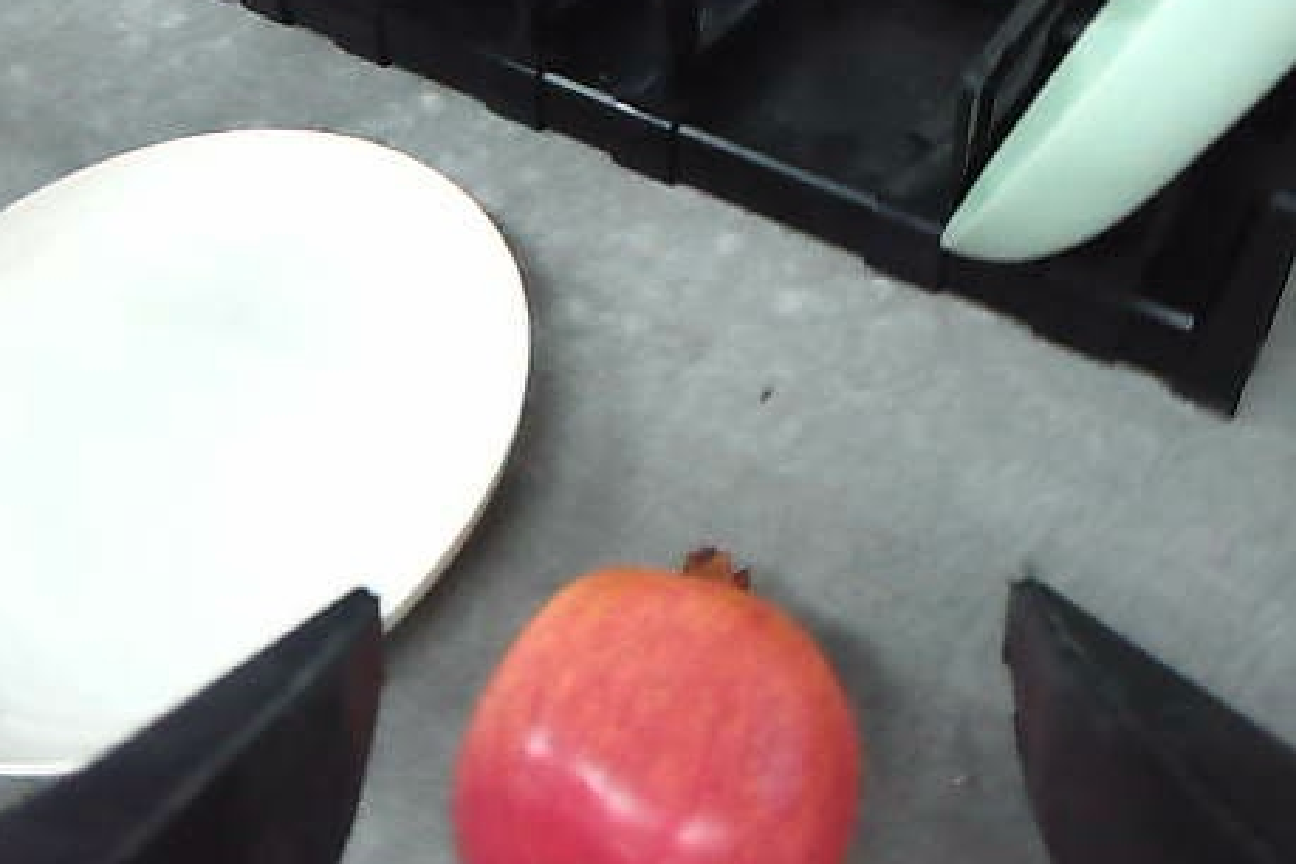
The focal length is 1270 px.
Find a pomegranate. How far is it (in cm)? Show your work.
Position in the image: (656, 783)
Opposite edges: (456, 776), (856, 776)
Span in pixels = 856 - 456 = 400 px
True span ~ 7.6 cm
Depth = focal length * true span / span in pixels = 1270 * 7.6 / 400 = 24.1 cm
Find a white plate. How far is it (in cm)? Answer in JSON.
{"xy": [199, 396], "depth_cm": 37.7}
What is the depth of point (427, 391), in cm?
36.3
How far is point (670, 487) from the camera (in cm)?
33.8
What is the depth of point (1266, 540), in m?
0.308
